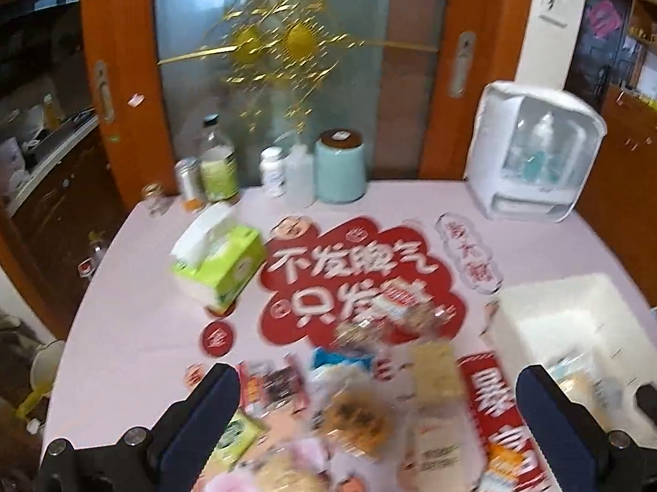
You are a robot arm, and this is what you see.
[INFO] required jaw opening for the teal canister: 10 cm
